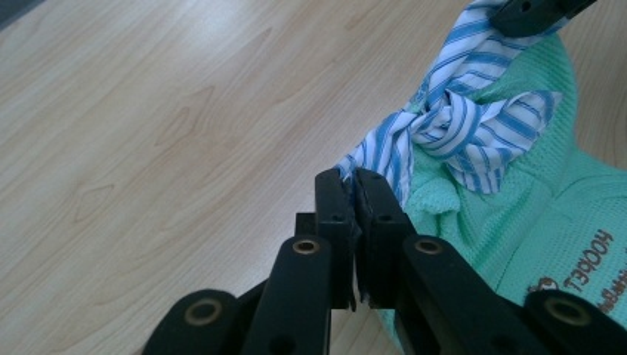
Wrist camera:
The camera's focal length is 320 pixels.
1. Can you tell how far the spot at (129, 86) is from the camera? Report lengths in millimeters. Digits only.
242
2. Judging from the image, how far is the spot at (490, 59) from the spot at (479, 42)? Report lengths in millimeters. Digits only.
8
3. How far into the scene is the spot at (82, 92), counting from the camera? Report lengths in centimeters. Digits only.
24.1
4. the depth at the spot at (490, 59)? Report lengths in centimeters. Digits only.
11.5
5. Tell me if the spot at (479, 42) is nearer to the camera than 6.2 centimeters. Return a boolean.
False
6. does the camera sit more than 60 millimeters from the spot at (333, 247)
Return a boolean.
True
